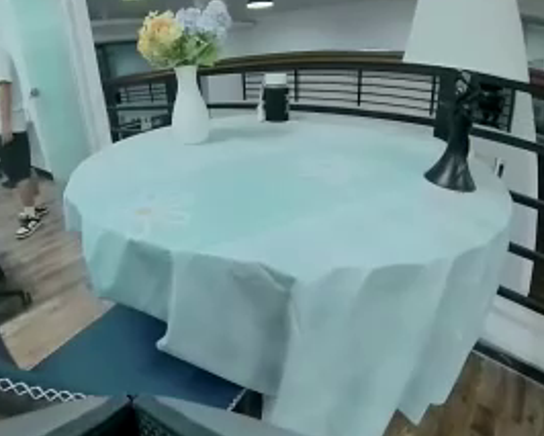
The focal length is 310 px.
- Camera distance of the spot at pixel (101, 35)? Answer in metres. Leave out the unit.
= 4.170
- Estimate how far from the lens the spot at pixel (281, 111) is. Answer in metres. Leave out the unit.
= 1.069
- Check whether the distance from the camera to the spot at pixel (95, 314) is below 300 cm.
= yep
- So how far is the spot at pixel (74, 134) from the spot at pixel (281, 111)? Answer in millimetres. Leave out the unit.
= 1862
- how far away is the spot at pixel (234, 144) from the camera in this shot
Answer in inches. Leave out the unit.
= 30.6
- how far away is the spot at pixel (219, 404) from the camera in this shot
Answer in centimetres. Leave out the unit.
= 49.0
